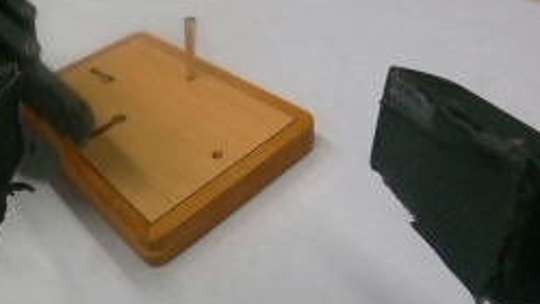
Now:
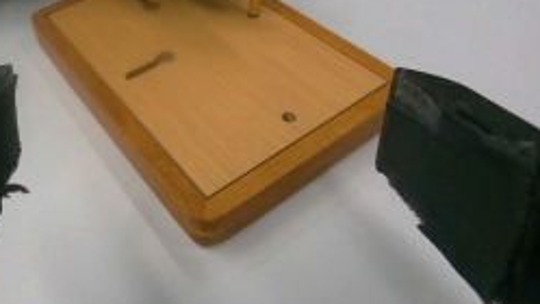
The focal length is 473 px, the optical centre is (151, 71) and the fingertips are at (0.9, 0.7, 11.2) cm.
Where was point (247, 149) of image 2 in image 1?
[184, 183]
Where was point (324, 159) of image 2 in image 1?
[247, 187]
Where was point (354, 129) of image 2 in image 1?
[269, 158]
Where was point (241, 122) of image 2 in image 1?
[179, 163]
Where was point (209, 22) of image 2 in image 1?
[154, 88]
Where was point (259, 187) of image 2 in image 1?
[192, 210]
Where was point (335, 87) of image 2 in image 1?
[254, 128]
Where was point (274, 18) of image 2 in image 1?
[207, 79]
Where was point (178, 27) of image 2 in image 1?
[129, 94]
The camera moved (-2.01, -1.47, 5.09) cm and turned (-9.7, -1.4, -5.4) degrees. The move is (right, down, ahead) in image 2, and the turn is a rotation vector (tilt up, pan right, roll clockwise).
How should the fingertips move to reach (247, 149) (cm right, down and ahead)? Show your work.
Match in image 1: (184, 183)
Lens distortion: small
With the camera's turn undone = (184, 183) rotated by (9.7, 1.4, 5.4) degrees = (188, 104)
Disparity in x = 188 - 247 = -59 px
Pixels from centre = 188 - 151 = 37 px
Depth = (focal length · move right - pixels from centre · move ahead) / disparity = (473 · (-2.01) - 37 · 5.09) / (-59) = (-950.73 - 188.33) / (-59) = -1139.06 / (-59) = 19.3 cm
Right of the camera = (x - centre x) · depth / focal length = (247 - 151) · 19.3 / 473 = 3.9 cm
Down from the camera = (y - centre y) · depth / focal length = (149 - 71) · 19.3 / 473 = 3.2 cm
From the fingertips = (right, down, depth) - fingertips = (3.9, 3.2, 19.3) - (0.9, 0.7, 11.2) = (3.0, 2.5, 8.1) cm
Would closing now pinch that exact spot? no
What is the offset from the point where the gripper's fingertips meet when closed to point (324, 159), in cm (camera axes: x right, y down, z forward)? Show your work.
Match in image 1: (247, 187)
Lens distortion: small
With the camera's turn undone = (247, 187) rotated by (9.7, 1.4, 5.4) degrees = (249, 114)
Disparity in x = 249 - 324 = -75 px
Pixels from centre = 249 - 151 = 98 px
Depth = (focal length · move right - pixels from centre · move ahead) / disparity = (473 · (-2.01) - 98 · 5.09) / (-75) = (-950.73 - 498.82) / (-75) = -1449.55 / (-75) = 19.3 cm
Right of the camera = (x - centre x) · depth / focal length = (324 - 151) · 19.3 / 473 = 7.1 cm
Down from the camera = (y - centre y) · depth / focal length = (159 - 71) · 19.3 / 473 = 3.6 cm
From the fingertips = (right, down, depth) - fingertips = (7.1, 3.6, 19.3) - (0.9, 0.7, 11.2) = (6.2, 2.9, 8.1) cm
Would closing now pinch that exact spot? no
